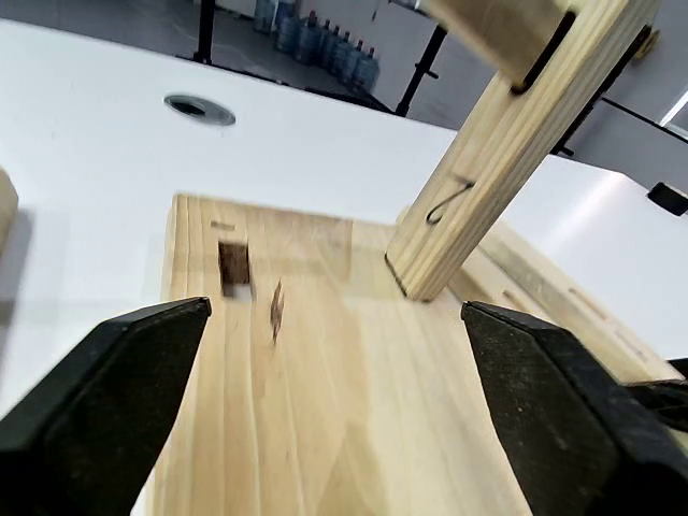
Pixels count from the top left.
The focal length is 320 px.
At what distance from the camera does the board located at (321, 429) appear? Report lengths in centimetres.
It's 11.6 cm away.
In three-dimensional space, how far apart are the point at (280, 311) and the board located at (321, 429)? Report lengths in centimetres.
Around 5.4 cm, point to point.
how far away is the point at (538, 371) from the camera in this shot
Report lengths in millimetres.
Approximately 64 mm.
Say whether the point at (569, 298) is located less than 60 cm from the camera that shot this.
Yep.
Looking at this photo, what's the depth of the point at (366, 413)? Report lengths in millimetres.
Estimated at 126 mm.
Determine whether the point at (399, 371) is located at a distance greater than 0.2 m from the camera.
Nope.
